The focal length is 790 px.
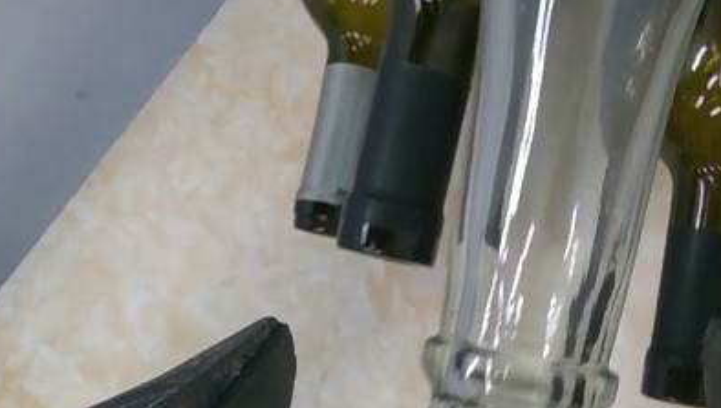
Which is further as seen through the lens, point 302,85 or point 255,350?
point 302,85

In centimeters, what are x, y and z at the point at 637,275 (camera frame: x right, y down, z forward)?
(12.2, 3.1, 33.5)

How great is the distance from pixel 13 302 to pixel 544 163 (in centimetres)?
50.1

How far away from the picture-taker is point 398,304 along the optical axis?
1.307 feet

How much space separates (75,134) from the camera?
1.910ft

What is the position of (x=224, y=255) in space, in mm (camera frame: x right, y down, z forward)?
(-74, 29, 467)

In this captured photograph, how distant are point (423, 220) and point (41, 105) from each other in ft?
1.312

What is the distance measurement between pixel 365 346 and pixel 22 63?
282mm

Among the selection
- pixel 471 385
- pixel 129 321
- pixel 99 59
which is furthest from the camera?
pixel 99 59

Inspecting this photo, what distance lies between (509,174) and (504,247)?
0.012m

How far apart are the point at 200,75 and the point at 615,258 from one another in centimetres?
41.4

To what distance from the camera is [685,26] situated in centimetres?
12.8

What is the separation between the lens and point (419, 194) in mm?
222

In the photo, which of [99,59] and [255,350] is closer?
[255,350]

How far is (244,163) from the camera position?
471 mm

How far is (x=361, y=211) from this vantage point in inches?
8.93

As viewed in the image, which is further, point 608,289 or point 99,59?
point 99,59

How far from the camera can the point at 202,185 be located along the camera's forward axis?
0.486 m

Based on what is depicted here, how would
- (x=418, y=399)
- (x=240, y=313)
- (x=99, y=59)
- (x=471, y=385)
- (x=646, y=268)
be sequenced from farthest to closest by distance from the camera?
(x=99, y=59), (x=240, y=313), (x=418, y=399), (x=646, y=268), (x=471, y=385)

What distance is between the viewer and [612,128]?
121mm

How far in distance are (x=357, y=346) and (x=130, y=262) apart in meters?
0.168

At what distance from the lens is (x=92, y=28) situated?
1.744 feet

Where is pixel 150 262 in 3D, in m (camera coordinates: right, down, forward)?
(-0.120, 0.035, 0.495)
